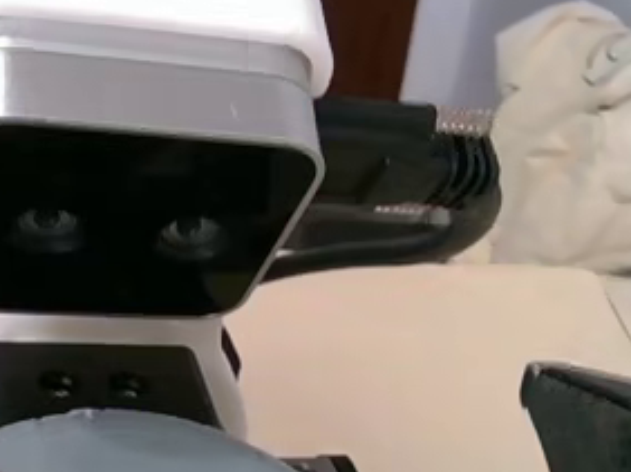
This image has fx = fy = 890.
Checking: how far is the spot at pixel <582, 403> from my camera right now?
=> Close to 9.3 centimeters.
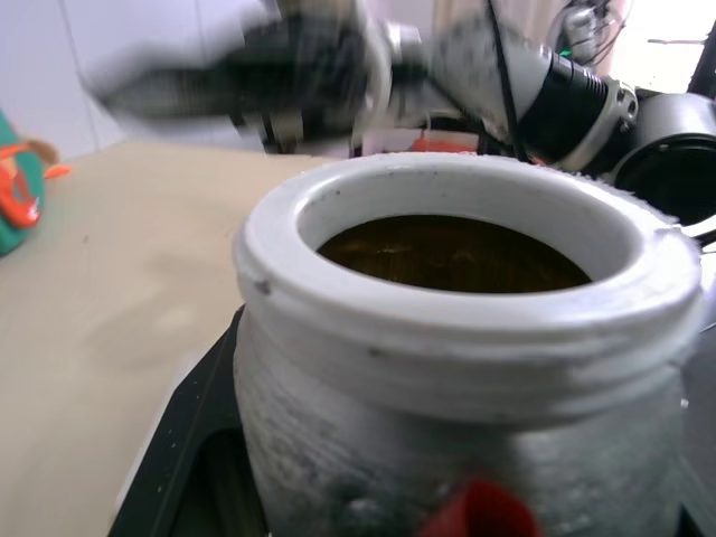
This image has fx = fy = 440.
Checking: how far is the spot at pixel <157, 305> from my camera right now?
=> Close to 37.9 centimeters.
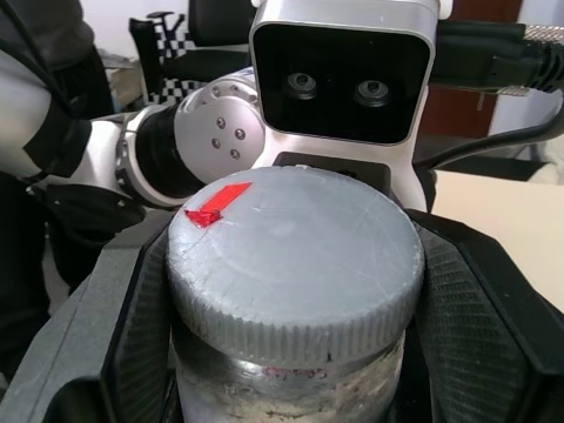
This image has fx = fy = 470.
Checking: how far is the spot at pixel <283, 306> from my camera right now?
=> Close to 7.2 centimeters.
